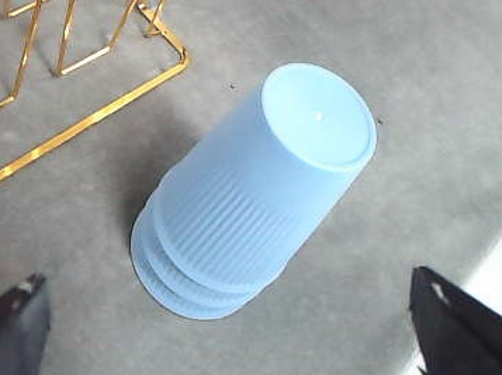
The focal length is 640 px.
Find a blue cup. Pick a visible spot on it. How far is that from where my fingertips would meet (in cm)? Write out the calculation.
Where the fingertips would meet: pixel (236, 290), depth ≈ 12.3 cm
Blue cup: pixel (231, 212), depth ≈ 29.2 cm
Ahead = object depth − fingertip depth = 29.2 − 12.3 = 16.9 cm
Right of the fingertips ≈ -0.1 cm
Down from the fingertips ≈ 0.5 cm
Straight-line distance = √(ahead² + right² + down²) = √(16.9² + (-0.1)² + 0.5²) = 16.9 cm
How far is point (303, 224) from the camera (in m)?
0.289
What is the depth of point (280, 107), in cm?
27.2
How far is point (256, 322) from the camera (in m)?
0.381
